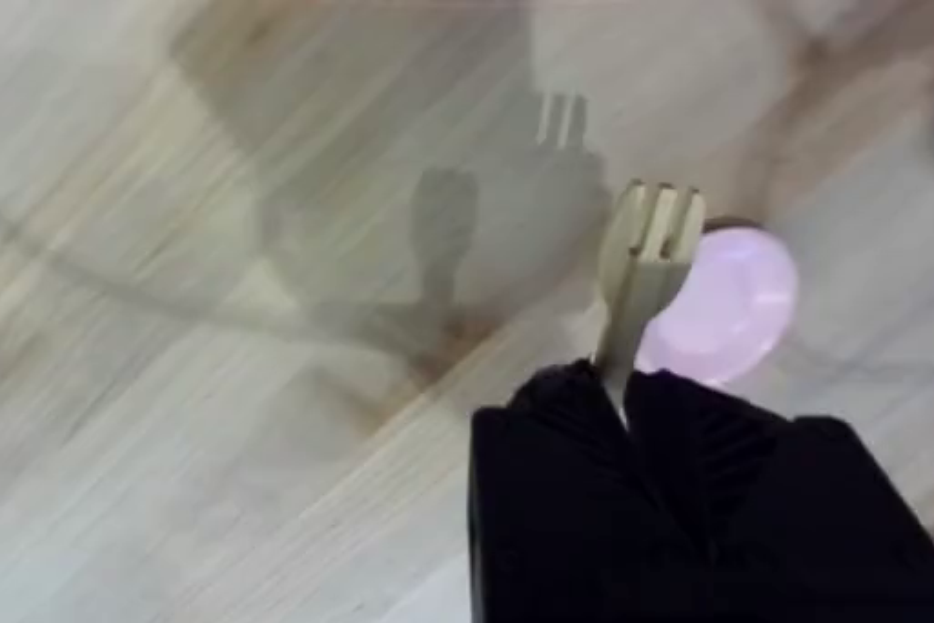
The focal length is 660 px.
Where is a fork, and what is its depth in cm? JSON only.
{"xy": [639, 274], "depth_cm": 18.8}
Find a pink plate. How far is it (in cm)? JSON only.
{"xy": [725, 308], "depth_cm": 30.3}
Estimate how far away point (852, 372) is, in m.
0.347
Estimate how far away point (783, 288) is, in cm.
29.8
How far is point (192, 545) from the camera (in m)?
0.311
